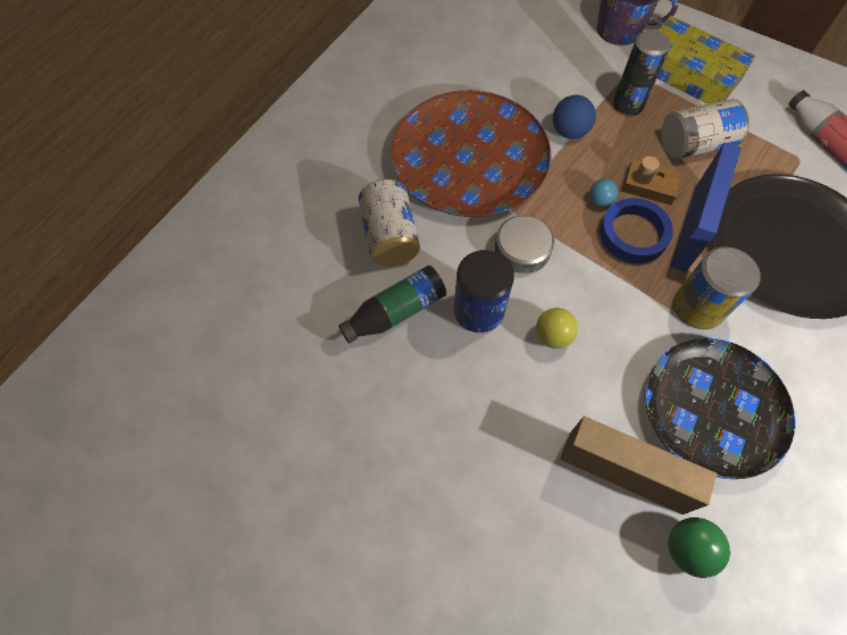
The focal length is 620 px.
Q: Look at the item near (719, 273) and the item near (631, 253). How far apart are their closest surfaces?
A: about 5.7 centimeters
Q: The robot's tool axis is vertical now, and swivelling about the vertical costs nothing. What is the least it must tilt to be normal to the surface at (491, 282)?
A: about 0°
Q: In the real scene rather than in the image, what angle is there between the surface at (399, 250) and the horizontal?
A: about 90°
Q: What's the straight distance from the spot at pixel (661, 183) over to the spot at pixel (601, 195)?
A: about 10.6 centimeters
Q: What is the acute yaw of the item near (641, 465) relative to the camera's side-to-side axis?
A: about 25°
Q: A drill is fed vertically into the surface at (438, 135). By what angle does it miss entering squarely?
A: about 0°
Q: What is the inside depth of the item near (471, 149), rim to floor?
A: about 2.3 centimeters
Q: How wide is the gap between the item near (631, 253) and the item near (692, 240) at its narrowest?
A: about 1.3 centimeters
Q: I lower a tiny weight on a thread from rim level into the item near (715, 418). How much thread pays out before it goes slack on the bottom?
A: about 2.0 centimeters
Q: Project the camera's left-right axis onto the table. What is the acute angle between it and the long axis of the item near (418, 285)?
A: about 33°
